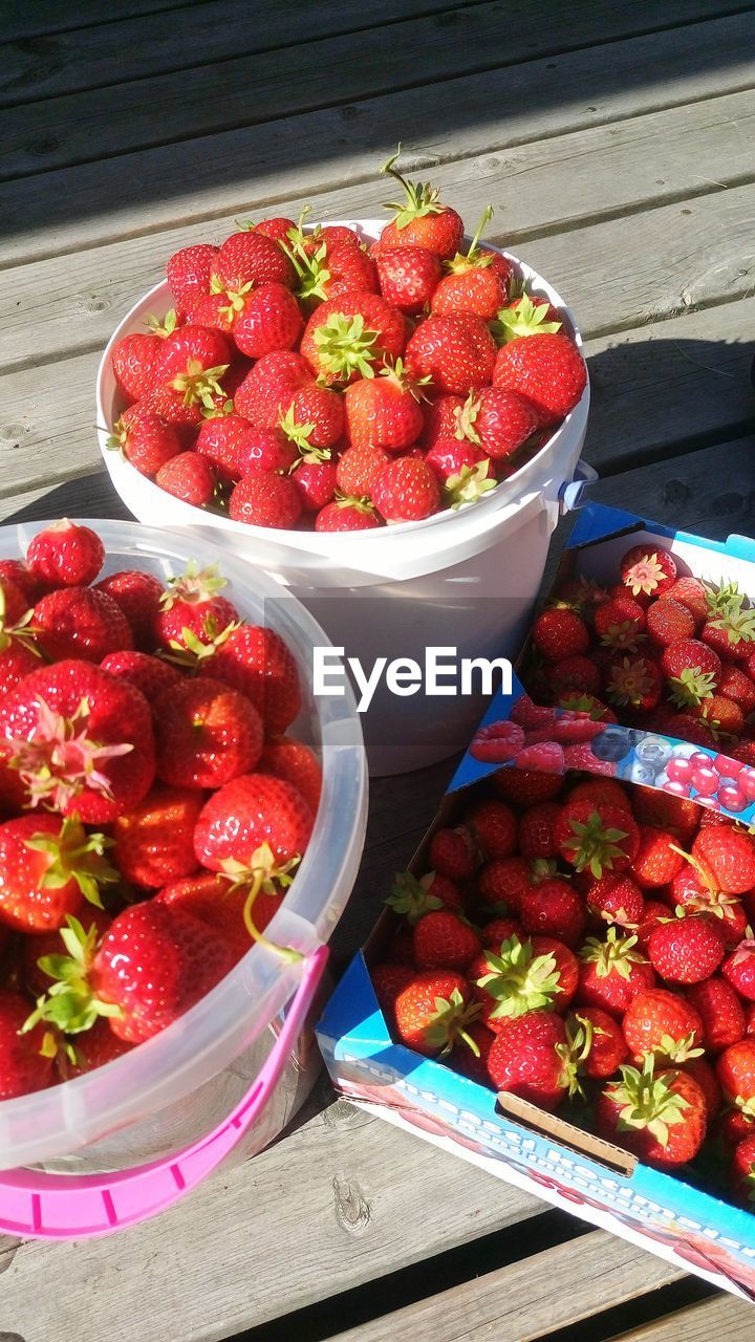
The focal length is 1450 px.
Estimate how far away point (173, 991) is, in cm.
50.7
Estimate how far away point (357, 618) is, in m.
0.685
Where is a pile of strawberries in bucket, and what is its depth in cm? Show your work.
Position in the image: (344, 373)
Endpoints: (123, 397), (574, 345)
Size in the image = √((574 - 123)² + (397 - 345)²) = 454 px
Physical size ≈ 21.6 cm
Distance = focal length × physical size / size in the image = 1450 × 21.6 / 454 = 69.0 cm
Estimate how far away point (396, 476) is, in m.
0.639
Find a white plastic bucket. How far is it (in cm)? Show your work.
Position in the image: (395, 561)
Endpoints: (96, 408), (520, 626)
Size in the image = √((520 - 96)² + (626 - 408)²) = 477 px
Physical size ≈ 22.4 cm
Distance = focal length × physical size / size in the image = 1450 × 22.4 / 477 = 68.1 cm
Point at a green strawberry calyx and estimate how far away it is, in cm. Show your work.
Position in the image: (62, 758)
Endpoints: (11, 756), (128, 753)
Size in the image = √((128 - 11)² + (756 - 753)²) = 117 px
Physical size ≈ 4.1 cm
Distance = focal length × physical size / size in the image = 1450 × 4.1 / 117 = 50.8 cm
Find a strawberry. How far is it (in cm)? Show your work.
Position in the image: (653, 1115)
Endpoints: (602, 1092), (704, 1135)
Size in the image = √((704 - 602)² + (1135 - 1092)²) = 111 px
Physical size ≈ 4.7 cm
Distance = focal length × physical size / size in the image = 1450 × 4.7 / 111 = 61.4 cm
